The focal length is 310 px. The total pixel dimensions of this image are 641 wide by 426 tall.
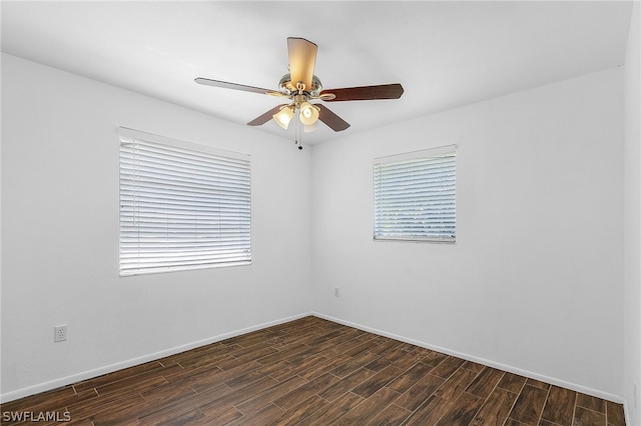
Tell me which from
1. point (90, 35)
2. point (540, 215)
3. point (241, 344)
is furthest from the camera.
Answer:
point (241, 344)

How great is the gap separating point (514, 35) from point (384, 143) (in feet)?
6.26

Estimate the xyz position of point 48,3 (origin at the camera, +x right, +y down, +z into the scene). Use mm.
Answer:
(-1553, -1198, 1775)

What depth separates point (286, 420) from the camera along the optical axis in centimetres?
211

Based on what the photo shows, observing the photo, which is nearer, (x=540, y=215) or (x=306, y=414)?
(x=306, y=414)

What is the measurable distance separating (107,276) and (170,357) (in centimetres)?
103

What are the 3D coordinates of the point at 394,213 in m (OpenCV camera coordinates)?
(0.89, 0.01, 3.75)

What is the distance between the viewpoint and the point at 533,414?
7.14 feet

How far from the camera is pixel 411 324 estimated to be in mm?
3551

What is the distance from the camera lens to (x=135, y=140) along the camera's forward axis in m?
2.99

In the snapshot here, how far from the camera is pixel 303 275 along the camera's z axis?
459cm

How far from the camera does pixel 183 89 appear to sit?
113 inches

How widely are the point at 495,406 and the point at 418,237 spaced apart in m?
1.71

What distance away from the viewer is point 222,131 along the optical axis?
366 centimetres

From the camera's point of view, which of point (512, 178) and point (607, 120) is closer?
point (607, 120)

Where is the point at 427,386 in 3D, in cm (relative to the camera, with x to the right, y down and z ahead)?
(88, 144, 257)

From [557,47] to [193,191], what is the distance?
3.42 m

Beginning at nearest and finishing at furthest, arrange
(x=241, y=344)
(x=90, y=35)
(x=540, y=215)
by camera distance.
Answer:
(x=90, y=35)
(x=540, y=215)
(x=241, y=344)

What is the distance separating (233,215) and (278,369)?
183 cm

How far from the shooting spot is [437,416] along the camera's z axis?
2.16m

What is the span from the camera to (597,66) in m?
2.38

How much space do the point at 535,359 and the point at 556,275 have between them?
763 millimetres

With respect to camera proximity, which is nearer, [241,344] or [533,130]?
[533,130]
